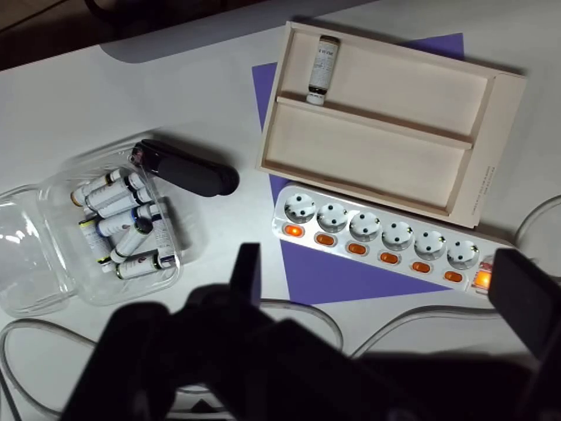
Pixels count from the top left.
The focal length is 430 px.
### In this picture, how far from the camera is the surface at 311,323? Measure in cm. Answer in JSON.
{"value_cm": 61.2}

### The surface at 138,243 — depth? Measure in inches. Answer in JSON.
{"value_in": 23.3}

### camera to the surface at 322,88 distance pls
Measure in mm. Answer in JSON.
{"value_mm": 519}

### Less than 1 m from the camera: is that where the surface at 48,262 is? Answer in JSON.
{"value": true}

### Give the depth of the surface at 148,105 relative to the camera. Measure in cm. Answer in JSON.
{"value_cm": 57.0}

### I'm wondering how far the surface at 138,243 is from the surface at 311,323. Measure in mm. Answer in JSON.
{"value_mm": 265}

